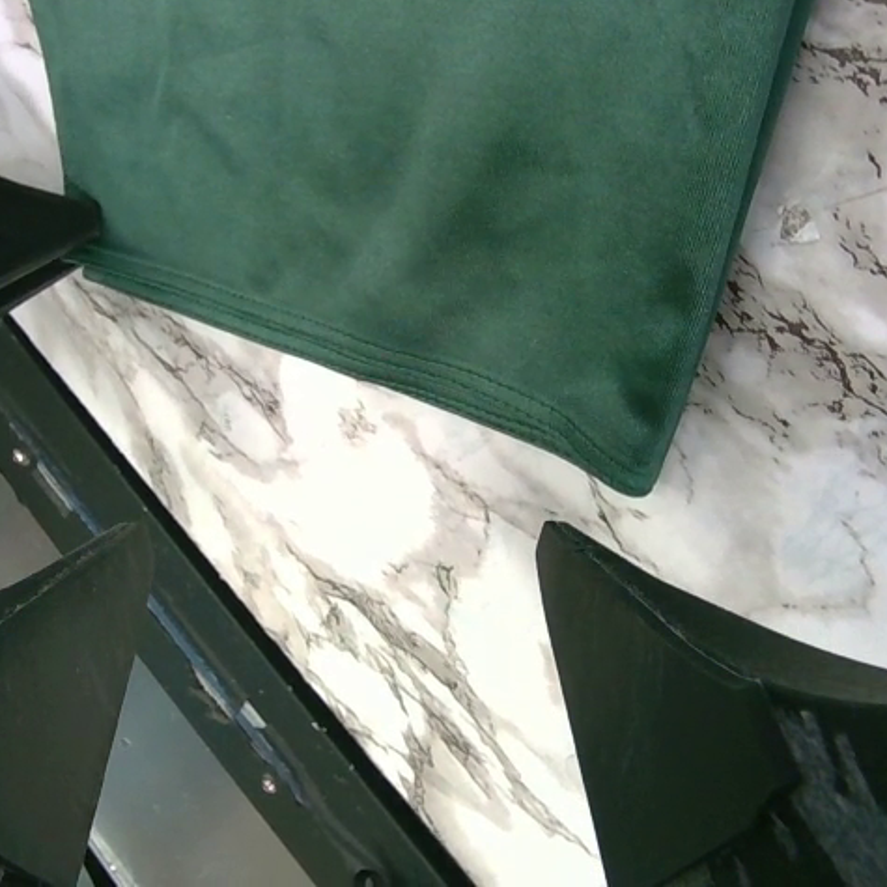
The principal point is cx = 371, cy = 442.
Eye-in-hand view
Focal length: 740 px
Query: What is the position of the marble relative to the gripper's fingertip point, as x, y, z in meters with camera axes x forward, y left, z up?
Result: (0.115, -0.007, -0.009)
